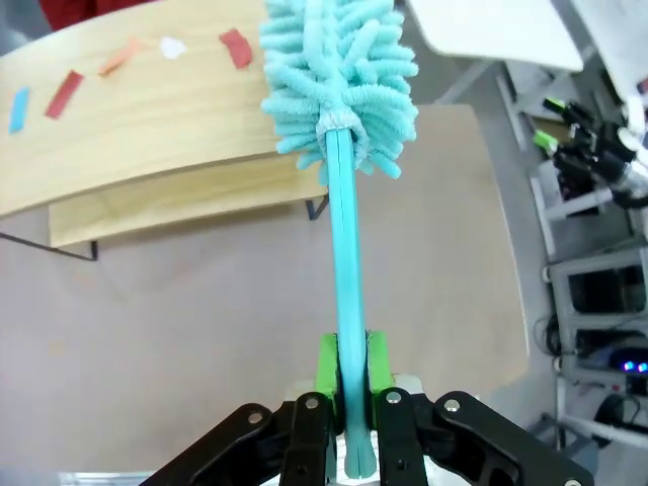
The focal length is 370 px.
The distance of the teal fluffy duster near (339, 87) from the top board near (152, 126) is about 220 millimetres.
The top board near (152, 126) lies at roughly 275 millimetres from the camera.
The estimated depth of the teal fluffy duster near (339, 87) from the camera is 124 millimetres.
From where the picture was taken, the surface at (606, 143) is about 437 millimetres away.
